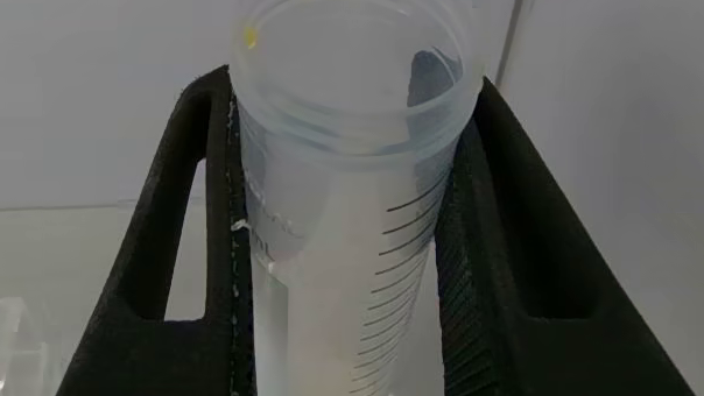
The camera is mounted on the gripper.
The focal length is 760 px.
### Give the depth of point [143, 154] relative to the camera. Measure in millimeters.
Roughly 354 mm

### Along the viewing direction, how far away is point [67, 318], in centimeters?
Roughly 34.3 cm

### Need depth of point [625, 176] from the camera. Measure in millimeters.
Roughly 237 mm

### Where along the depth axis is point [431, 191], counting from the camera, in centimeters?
Roughly 14.9 cm

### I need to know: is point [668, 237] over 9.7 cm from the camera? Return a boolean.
True

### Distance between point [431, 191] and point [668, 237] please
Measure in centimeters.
Roughly 9.6 cm

